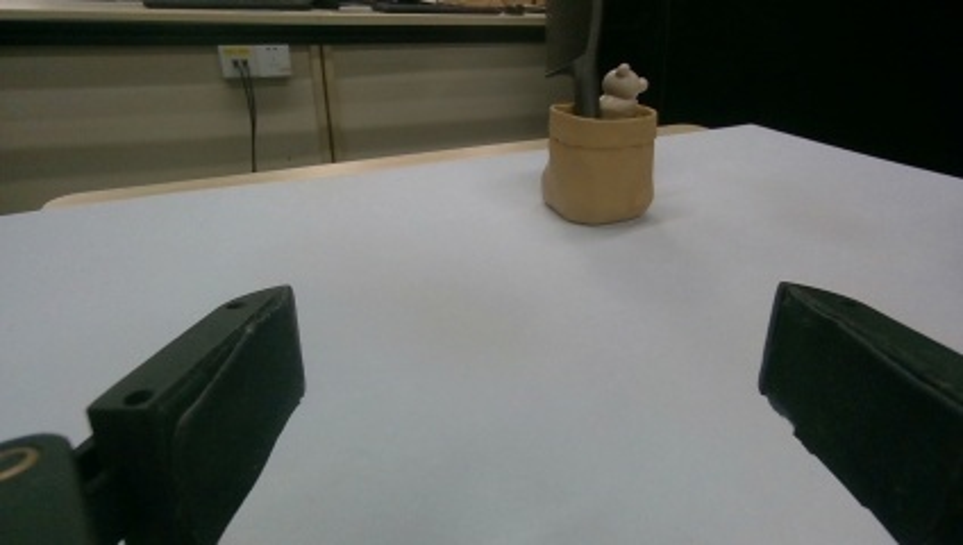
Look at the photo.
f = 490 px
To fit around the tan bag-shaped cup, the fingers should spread 7.5 centimetres.
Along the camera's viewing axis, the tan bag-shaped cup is 34.2 centimetres out.
